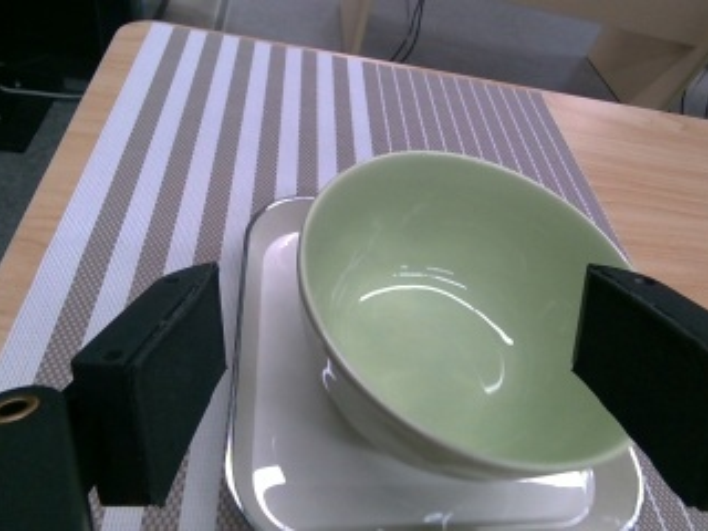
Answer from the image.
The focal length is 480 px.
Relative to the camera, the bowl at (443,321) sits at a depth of 21.3 cm.
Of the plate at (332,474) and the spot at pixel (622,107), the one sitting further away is the spot at pixel (622,107).
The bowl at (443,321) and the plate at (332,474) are 8.0 cm apart.
